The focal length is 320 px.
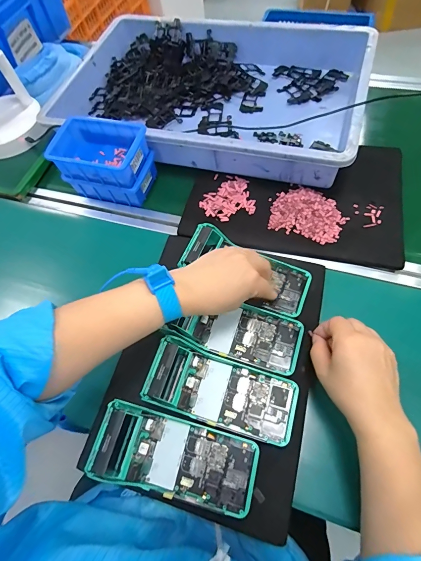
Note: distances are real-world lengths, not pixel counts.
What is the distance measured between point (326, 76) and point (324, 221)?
0.353 meters

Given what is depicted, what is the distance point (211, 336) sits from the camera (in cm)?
42.1

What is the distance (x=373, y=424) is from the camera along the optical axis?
11.50 inches

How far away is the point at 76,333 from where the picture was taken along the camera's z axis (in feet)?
0.983

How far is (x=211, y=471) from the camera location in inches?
13.72

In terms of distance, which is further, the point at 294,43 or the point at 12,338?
the point at 294,43

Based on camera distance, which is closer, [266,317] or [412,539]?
[412,539]

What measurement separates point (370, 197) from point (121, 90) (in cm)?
52.9

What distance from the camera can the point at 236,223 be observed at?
51.3 centimetres

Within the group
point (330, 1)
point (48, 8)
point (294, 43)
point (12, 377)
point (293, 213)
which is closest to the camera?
point (12, 377)

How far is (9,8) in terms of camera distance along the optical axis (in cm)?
64.2

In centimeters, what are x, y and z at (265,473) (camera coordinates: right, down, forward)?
(6.1, 21.3, 35.1)

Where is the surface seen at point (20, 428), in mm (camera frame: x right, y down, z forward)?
(-147, 114, 246)

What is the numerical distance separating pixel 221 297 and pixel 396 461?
21.8cm

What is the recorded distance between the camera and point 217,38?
0.659m

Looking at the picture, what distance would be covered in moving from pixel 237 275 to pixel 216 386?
0.144 meters

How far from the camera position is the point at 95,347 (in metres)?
0.312

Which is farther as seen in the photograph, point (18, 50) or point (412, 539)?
point (18, 50)

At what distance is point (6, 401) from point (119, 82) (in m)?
0.667

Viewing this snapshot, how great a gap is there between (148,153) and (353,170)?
1.130ft

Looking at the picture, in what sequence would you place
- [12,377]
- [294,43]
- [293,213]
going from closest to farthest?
[12,377], [293,213], [294,43]

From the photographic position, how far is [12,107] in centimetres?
64.7

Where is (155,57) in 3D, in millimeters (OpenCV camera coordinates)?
(-120, -486, 693)
